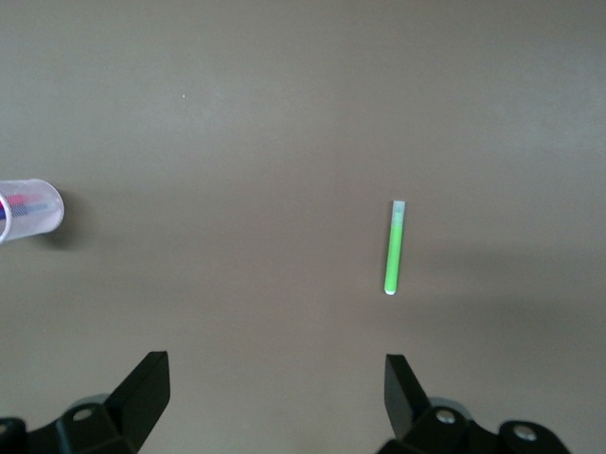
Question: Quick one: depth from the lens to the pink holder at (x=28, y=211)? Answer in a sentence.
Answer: From the viewpoint of this photo, the pink holder at (x=28, y=211) is 48.4 centimetres away.

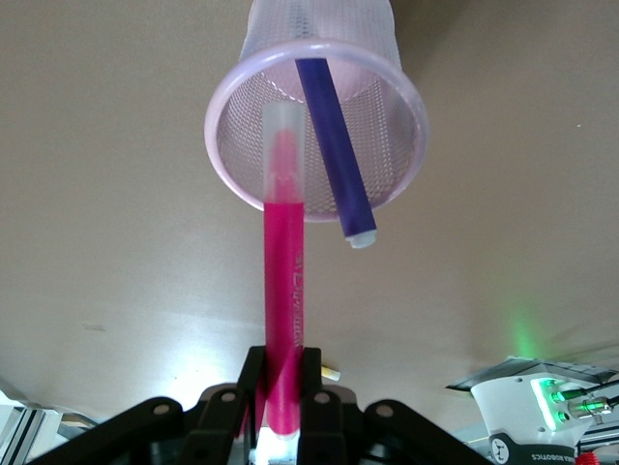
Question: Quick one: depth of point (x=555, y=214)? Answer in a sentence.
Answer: From the viewpoint of this photo, point (x=555, y=214) is 32.2 centimetres away.

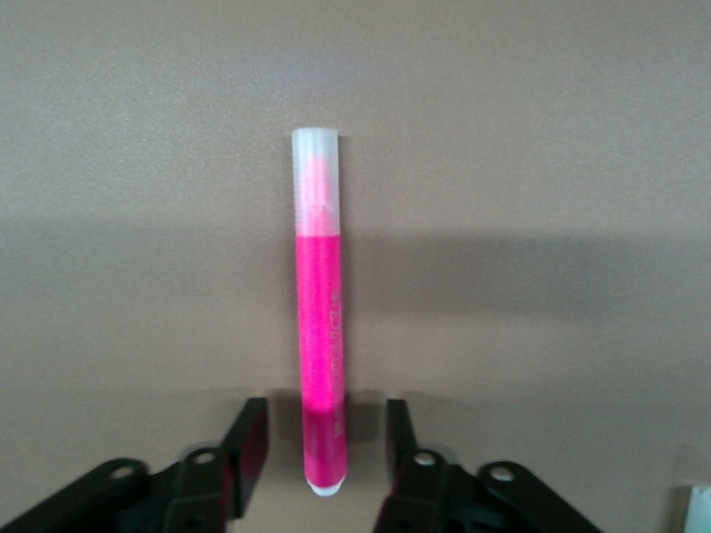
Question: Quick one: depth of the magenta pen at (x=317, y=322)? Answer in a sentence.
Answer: From the viewpoint of this photo, the magenta pen at (x=317, y=322) is 14.7 centimetres away.

